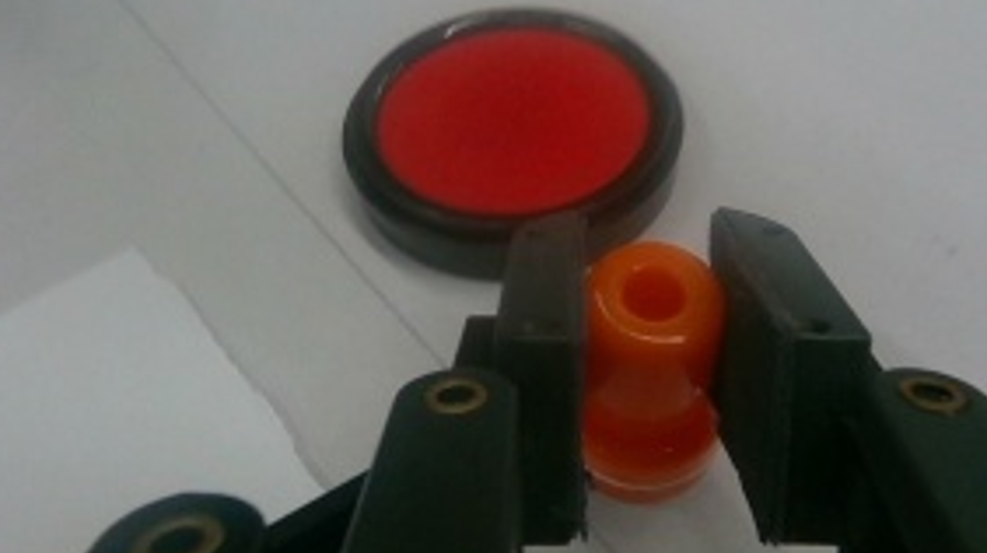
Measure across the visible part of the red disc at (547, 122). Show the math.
Physical size ≈ 5.5 cm
Endpoints: (376, 122), (649, 122)
Size in the image = 649 - 376 = 273 px
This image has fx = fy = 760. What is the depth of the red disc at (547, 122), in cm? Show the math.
Depth = focal length × physical size / size in the image = 760 × 5.5 / 273 = 15.3 cm
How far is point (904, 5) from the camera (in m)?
0.197
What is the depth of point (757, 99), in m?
0.175
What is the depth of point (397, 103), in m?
0.158
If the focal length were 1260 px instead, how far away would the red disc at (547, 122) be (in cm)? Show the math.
Depth = focal length × physical size / size in the image = 1260 × 5.5 / 273 = 25.4 cm
